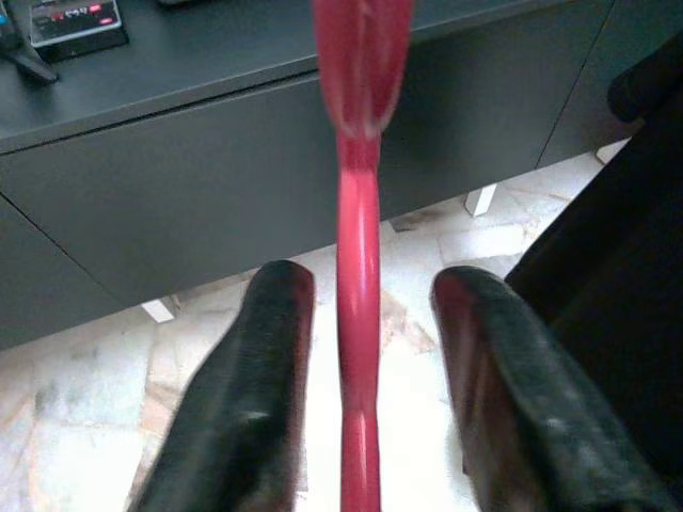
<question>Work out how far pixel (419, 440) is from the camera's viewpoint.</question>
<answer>765 mm.</answer>
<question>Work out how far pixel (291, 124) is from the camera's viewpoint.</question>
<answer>477 mm.</answer>
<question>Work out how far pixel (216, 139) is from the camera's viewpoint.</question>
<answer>456 mm.</answer>
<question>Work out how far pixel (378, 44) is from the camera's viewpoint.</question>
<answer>64 mm.</answer>
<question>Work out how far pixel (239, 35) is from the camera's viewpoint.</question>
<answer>472 mm.</answer>
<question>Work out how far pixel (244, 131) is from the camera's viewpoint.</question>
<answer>462 mm.</answer>
